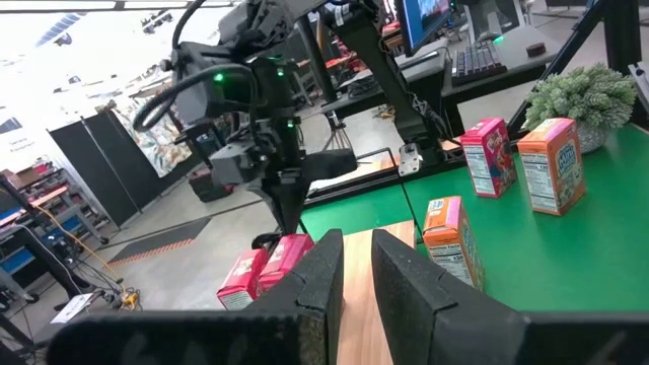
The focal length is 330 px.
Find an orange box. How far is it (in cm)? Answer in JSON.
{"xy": [549, 147], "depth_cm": 43.7}
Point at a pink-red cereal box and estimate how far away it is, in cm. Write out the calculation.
Location: (485, 140)
Edges: (480, 121), (497, 196)
Size in the image = sqrt((497 - 480)**2 + (196 - 121)**2) = 77 px
Real size ~ 13.4 cm
Distance = focal length * real size / size in the image = 330 * 13.4 / 77 = 57.4 cm
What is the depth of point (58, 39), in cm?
483.0
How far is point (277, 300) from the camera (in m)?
0.062
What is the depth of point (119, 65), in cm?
528.4
